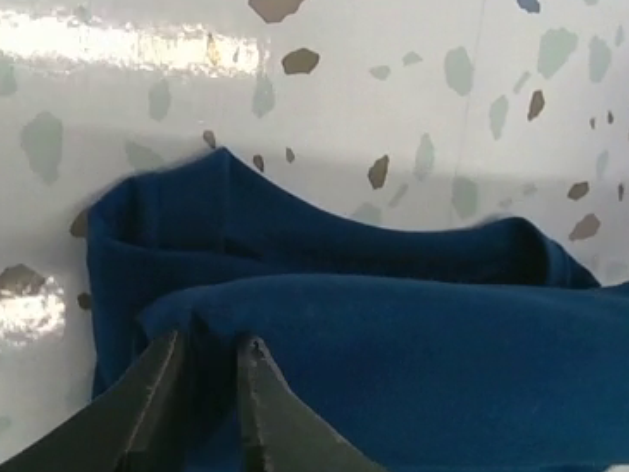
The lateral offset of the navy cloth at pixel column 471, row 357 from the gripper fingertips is 7 centimetres to the right.
